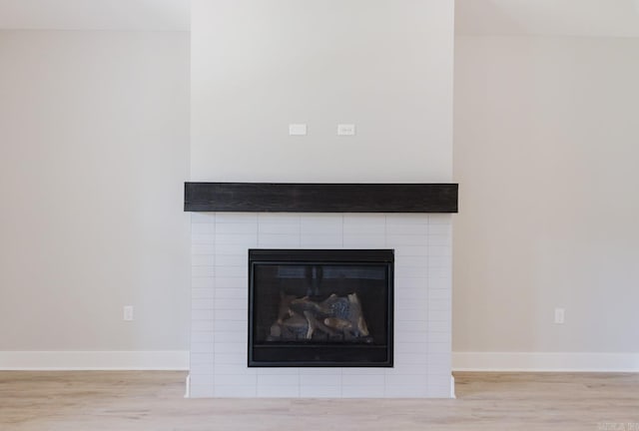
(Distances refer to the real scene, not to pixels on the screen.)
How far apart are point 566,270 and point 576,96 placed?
53.1 inches

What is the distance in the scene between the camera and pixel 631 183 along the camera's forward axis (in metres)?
3.35

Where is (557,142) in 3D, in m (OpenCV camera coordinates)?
(1.83, -0.56, 3.34)

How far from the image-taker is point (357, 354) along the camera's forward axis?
2781 mm

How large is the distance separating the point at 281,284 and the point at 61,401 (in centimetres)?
156

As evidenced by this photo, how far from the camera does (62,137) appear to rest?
3307mm

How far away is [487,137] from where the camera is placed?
3.33 metres

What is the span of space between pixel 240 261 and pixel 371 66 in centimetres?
153

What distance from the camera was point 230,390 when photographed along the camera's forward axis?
280 centimetres

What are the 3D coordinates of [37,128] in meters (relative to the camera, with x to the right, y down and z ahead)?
(-2.15, -0.67, 3.30)

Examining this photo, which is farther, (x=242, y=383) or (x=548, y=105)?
(x=548, y=105)

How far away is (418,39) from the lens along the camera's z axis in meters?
2.79

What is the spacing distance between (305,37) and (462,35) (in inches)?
51.9

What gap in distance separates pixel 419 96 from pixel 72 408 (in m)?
2.90

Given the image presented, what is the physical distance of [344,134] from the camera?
111 inches

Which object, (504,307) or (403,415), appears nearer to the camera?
(403,415)

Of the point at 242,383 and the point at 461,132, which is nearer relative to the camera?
the point at 242,383

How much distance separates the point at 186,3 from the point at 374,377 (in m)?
2.80

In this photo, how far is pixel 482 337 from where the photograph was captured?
334 centimetres

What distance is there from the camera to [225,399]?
276 centimetres

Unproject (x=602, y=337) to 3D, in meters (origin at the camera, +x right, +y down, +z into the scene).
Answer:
(2.20, 0.95, 3.37)
